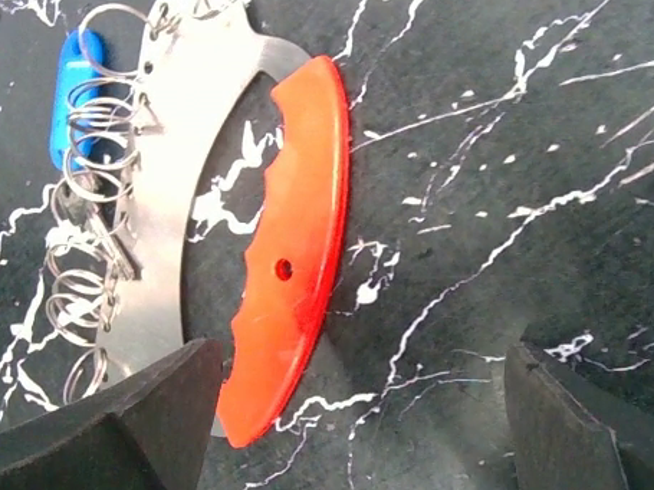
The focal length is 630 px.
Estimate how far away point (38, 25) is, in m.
0.227
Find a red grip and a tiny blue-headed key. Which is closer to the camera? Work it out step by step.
Red grip: at (293, 252), depth: about 17.8 cm
Tiny blue-headed key: at (78, 72), depth: about 21.2 cm
Depths: 17.8 < 21.2
Closer: red grip
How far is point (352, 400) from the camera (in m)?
0.178
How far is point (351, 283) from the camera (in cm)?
17.4
